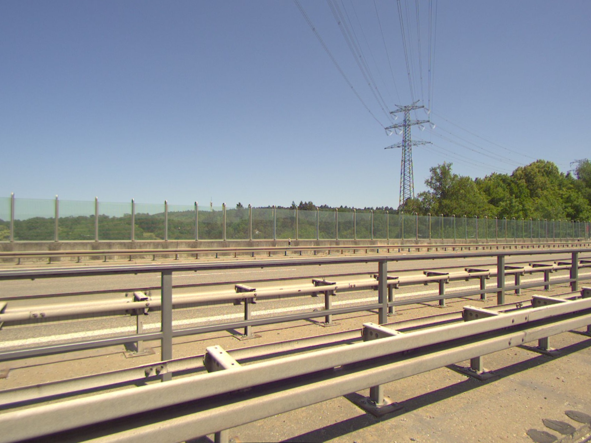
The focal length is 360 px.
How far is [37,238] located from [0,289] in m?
12.0

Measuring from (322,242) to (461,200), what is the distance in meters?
53.4

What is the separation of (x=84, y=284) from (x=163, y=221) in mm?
13180

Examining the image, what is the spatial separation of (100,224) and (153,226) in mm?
2983

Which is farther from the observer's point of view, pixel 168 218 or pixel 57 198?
pixel 168 218

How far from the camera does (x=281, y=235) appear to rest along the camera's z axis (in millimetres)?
27618

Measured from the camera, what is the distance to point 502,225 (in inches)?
1770

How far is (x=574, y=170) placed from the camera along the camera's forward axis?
69.0 metres

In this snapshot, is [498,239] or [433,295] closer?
[433,295]

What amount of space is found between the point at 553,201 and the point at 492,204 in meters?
12.4

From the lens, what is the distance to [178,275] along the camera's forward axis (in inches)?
484

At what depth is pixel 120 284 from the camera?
1009 cm

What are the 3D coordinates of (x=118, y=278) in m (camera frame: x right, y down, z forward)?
(-5.75, 1.78, 11.48)

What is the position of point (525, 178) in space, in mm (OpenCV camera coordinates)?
(47722, -8664, 78443)

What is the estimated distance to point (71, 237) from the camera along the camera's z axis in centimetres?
1990

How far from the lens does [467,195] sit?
72782 millimetres

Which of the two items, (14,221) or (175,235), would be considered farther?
(175,235)

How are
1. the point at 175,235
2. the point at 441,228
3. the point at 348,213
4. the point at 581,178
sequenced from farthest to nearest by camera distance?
the point at 581,178, the point at 441,228, the point at 348,213, the point at 175,235

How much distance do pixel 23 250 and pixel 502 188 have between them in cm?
8235

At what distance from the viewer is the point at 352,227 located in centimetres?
3169

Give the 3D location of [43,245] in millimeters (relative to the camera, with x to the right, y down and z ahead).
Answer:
(-13692, 1245, 19070)

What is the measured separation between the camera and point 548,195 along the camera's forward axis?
198 ft

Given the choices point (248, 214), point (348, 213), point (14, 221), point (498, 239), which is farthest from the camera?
point (498, 239)
